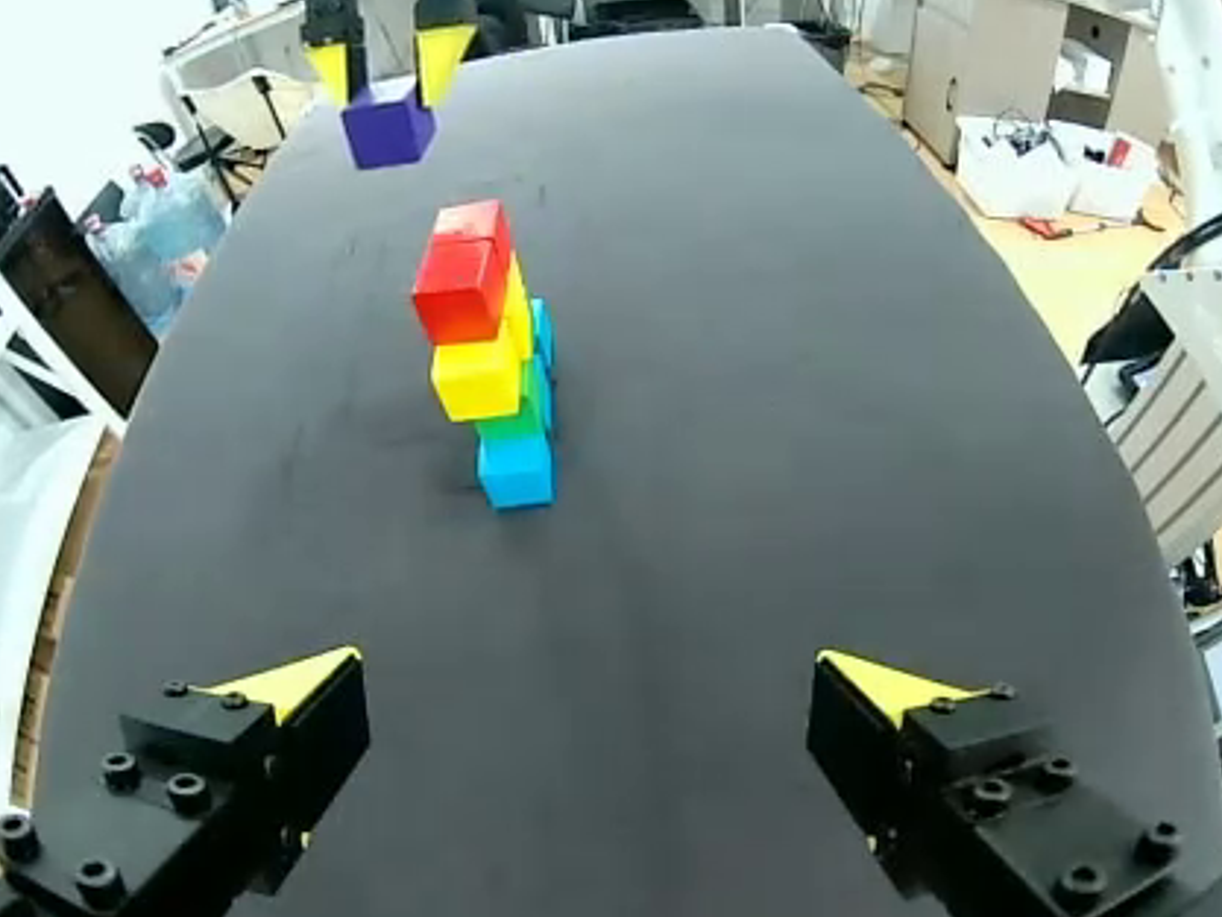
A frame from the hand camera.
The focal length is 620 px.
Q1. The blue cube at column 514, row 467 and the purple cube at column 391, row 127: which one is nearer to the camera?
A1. That's the purple cube.

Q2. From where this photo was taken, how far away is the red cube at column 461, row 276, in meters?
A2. Depth: 0.238 m.

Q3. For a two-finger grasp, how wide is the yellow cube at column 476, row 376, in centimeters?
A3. About 3.6 cm across.

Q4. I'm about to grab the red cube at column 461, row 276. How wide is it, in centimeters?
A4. About 3.6 cm across.

